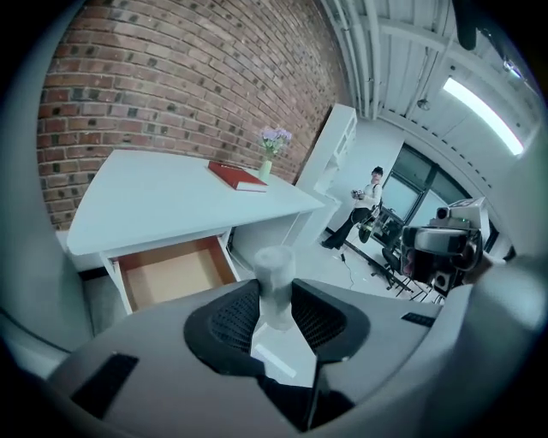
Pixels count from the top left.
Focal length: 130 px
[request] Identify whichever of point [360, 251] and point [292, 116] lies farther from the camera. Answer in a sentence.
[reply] I think point [360, 251].
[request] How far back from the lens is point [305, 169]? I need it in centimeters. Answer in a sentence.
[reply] The camera is 170 cm from point [305, 169].
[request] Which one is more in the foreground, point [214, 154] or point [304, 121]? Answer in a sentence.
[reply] That would be point [214, 154].
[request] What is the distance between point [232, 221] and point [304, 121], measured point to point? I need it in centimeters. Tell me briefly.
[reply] About 152 cm apart.
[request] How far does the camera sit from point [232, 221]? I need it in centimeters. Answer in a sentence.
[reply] I'd say 29 cm.
